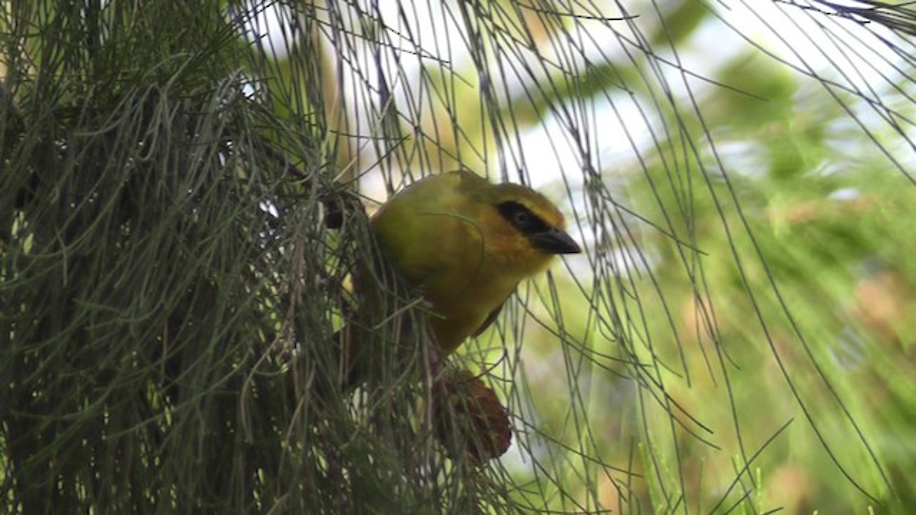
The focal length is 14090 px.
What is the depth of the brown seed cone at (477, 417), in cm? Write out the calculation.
Opposite edges: (473, 375), (473, 463)
Real size ≈ 2.6 cm
Size in pixels = 463 - 375 = 88 px
Distance = focal length · real size / size in pixels = 14090 · 2.6 / 88 = 416.3 cm
